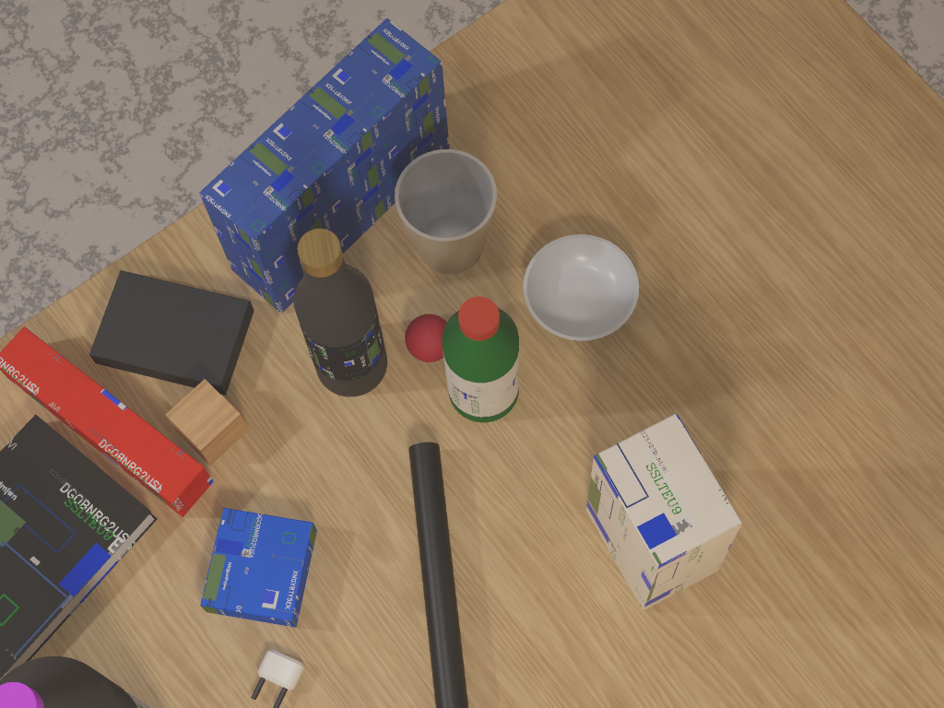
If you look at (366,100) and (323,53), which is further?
(323,53)

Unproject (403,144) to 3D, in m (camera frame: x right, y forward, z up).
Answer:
(-0.056, 1.315, 0.172)

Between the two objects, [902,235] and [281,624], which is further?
[902,235]

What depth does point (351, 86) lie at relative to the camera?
125.8 cm

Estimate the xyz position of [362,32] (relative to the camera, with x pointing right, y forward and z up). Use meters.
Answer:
(-0.147, 2.154, 0.431)

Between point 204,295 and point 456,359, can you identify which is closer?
point 456,359

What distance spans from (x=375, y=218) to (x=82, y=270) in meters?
0.79

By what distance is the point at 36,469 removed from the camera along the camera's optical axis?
128.8cm

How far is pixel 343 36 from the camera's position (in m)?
2.15

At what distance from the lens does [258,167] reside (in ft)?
4.05

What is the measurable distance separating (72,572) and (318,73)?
1.04 meters

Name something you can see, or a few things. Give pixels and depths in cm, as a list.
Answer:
- box [171, 332]: 132.6 cm

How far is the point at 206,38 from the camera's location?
2.16m

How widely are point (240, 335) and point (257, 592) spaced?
0.720ft

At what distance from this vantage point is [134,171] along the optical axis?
2.09 meters

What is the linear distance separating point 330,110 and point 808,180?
1.391ft

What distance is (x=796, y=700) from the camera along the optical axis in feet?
4.03

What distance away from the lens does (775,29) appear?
143.8 cm
